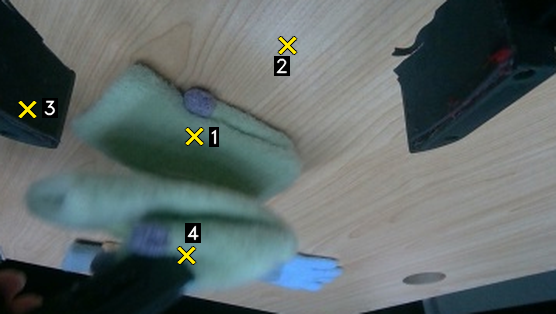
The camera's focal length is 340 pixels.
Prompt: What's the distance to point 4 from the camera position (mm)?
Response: 143 mm

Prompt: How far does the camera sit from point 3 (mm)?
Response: 75 mm

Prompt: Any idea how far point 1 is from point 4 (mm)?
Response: 59 mm

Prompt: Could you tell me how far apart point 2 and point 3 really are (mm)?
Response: 103 mm

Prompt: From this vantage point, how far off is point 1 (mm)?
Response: 169 mm

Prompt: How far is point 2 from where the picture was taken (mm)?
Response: 148 mm

